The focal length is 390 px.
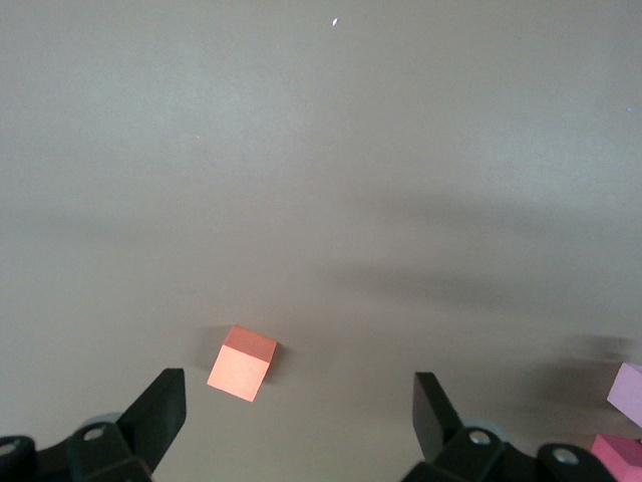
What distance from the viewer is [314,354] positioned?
53.2 centimetres

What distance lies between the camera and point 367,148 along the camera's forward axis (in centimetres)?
47.0

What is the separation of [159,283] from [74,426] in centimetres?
26.8

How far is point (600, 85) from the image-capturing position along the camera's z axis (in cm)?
44.8

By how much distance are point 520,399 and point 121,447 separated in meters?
0.574

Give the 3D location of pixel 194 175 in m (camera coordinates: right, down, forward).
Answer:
(-0.161, -0.087, 0.481)

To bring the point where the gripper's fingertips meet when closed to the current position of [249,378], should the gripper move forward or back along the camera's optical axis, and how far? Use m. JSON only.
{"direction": "forward", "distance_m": 0.318}

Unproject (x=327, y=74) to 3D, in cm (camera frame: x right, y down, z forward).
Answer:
(0.4, -19.9, 45.2)

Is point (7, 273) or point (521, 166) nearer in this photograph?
point (521, 166)

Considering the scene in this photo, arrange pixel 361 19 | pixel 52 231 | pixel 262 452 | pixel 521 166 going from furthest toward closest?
pixel 262 452, pixel 52 231, pixel 521 166, pixel 361 19

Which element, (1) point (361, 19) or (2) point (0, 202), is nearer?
(1) point (361, 19)

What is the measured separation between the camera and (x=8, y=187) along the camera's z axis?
49.0 centimetres

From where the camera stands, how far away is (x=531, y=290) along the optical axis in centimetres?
50.6

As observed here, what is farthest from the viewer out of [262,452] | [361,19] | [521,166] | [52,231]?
[262,452]

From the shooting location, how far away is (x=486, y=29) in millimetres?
437

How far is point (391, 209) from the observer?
1.595 feet

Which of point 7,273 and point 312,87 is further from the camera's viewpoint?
point 7,273

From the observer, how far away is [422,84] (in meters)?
0.452

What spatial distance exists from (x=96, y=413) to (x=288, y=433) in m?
0.281

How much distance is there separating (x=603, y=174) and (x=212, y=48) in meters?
0.492

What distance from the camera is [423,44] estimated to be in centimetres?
44.2

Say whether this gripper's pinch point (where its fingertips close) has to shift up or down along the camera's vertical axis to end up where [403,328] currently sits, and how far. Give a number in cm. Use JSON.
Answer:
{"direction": "down", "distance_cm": 5.0}

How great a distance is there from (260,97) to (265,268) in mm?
210

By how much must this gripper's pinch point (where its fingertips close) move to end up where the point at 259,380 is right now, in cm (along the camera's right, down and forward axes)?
(-7.0, 10.5, 31.8)

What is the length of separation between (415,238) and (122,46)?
16.47 inches

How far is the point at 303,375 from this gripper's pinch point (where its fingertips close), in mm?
394

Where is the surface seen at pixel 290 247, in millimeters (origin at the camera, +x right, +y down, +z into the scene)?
(-43, 3, 500)
